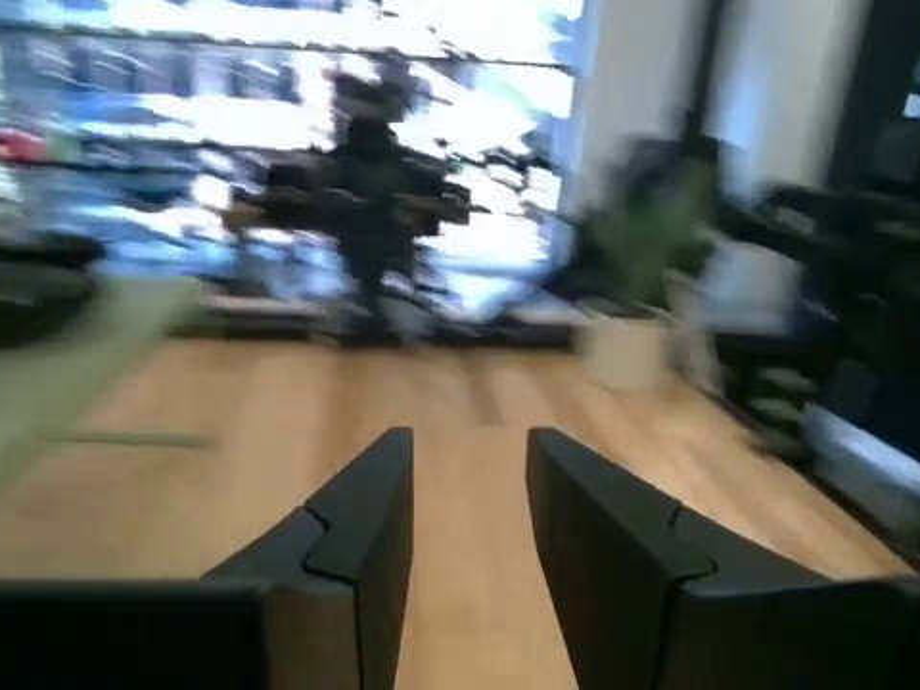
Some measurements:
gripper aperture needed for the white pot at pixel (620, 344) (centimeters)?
In reality, the white pot at pixel (620, 344) is 9.5 cm wide.
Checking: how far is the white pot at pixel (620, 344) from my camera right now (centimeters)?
Measured from the camera, the white pot at pixel (620, 344) is 66.1 cm away.
